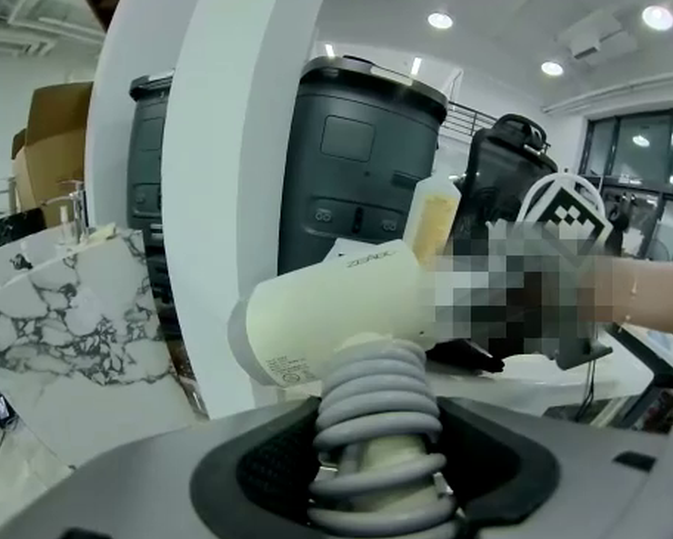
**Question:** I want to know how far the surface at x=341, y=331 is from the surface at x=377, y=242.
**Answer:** My estimate is 70.3 cm.

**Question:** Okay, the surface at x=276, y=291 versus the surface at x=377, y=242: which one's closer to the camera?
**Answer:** Looks like the surface at x=276, y=291.

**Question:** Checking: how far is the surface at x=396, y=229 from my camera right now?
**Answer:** Around 76.8 cm.

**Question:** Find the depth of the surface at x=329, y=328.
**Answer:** Roughly 9.9 cm from the viewpoint.

